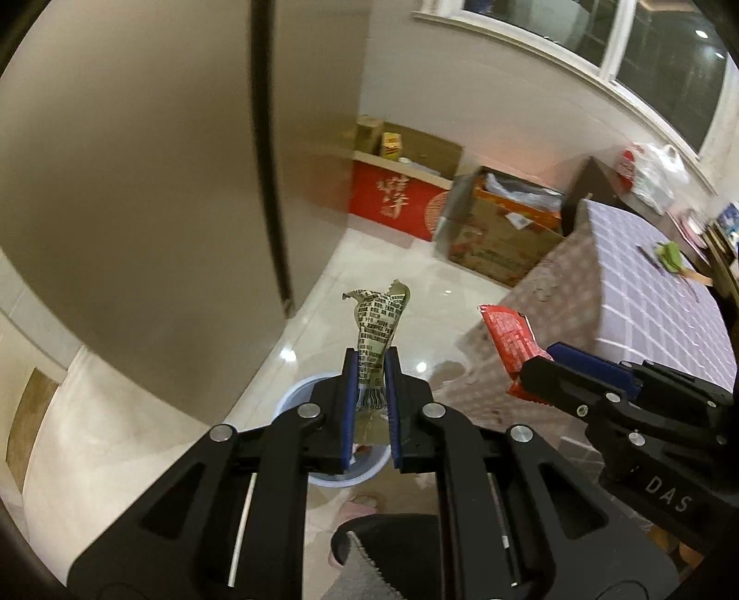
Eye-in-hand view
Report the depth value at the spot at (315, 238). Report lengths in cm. ~86.9 cm
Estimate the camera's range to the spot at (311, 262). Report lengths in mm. ~926 mm
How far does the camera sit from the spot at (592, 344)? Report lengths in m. ~0.196 m
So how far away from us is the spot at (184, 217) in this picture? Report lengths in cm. ~32.4 cm
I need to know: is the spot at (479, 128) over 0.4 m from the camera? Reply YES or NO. YES
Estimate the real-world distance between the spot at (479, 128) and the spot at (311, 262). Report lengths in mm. ~872 mm
